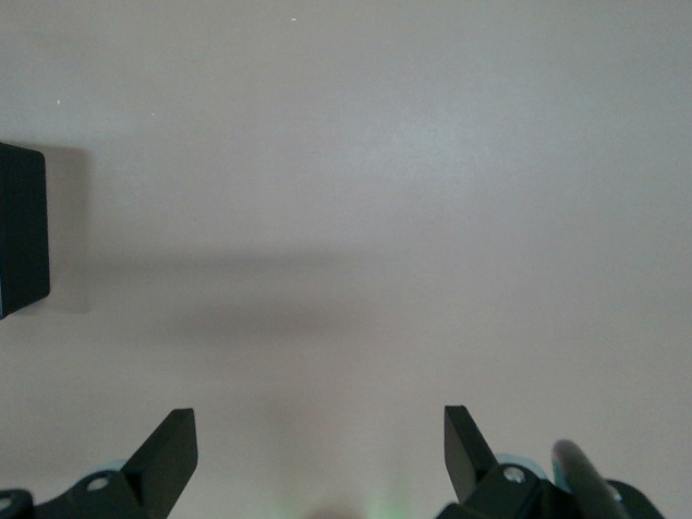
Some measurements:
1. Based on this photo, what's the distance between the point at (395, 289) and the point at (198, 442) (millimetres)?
407 millimetres.
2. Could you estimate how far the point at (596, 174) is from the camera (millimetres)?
599 millimetres.
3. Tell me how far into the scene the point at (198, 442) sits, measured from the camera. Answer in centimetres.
68.6 centimetres.
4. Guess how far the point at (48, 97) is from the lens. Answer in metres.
0.609 metres.
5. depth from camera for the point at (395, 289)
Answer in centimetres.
63.6 centimetres.
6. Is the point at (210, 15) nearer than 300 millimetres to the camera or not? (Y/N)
N.
